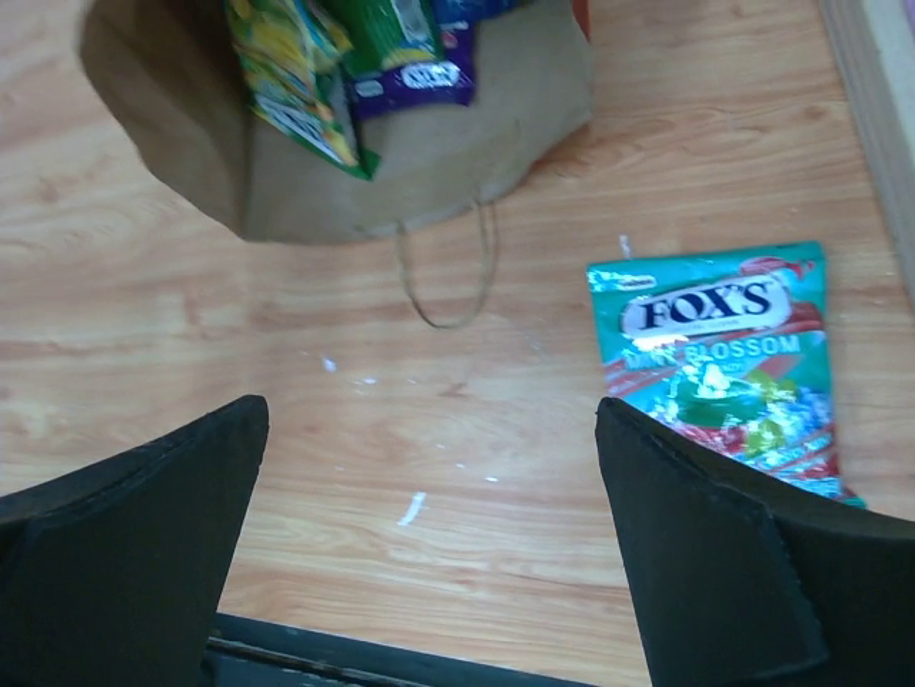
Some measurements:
Q: If the purple packet at column 446, row 82 were pushed straight toward the teal packet at column 712, row 337, which way would it move from the camera's view, right or left?
A: right
Q: Would light from a torch held at the purple packet at column 446, row 82 have to travel left or right across the picture to reach the teal packet at column 712, row 337?
A: right
Q: With scissors working up from the picture's bottom, which of the teal packet at column 712, row 337 or the purple packet at column 446, row 82 do they reach first?
A: the teal packet
Q: Trimming the image upward from its lower edge, which of the teal packet at column 712, row 337 or the purple packet at column 446, row 82 is the first to be trimmed off?
A: the teal packet
